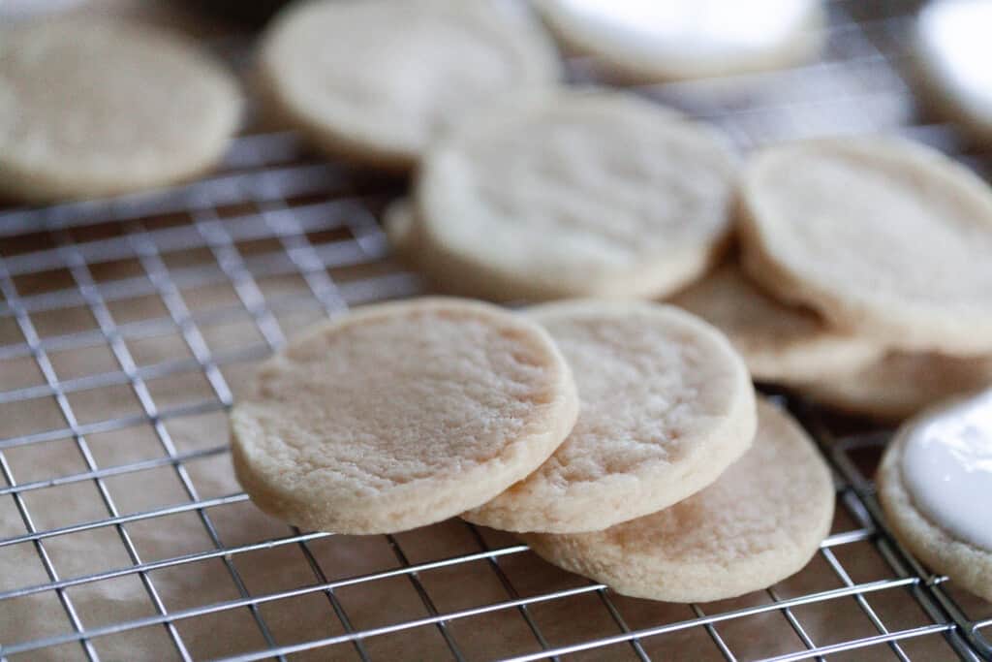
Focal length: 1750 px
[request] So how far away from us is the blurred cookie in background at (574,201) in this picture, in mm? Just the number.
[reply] 390
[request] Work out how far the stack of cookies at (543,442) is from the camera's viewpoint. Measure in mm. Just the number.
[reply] 300
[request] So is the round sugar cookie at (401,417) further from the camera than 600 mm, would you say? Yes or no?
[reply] No
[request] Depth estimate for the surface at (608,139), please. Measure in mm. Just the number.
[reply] 411
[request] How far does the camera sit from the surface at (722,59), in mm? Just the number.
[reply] 458
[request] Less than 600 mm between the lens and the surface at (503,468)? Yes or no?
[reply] Yes
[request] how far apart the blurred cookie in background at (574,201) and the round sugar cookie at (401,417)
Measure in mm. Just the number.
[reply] 96
